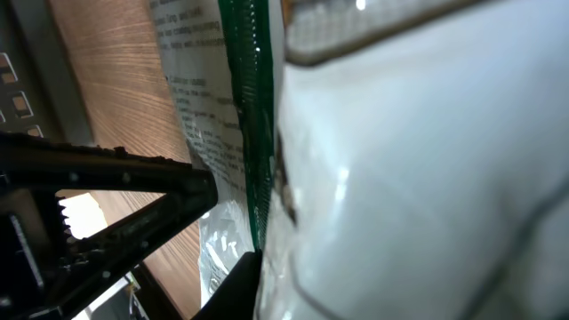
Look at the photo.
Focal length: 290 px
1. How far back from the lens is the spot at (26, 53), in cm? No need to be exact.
28 centimeters
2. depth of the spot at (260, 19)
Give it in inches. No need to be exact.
3 inches
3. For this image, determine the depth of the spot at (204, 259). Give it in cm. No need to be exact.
17 centimeters
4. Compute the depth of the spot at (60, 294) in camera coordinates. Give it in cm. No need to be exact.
9 centimeters
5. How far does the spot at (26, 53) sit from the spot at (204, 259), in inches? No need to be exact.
11 inches
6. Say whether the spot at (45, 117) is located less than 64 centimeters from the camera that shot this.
yes
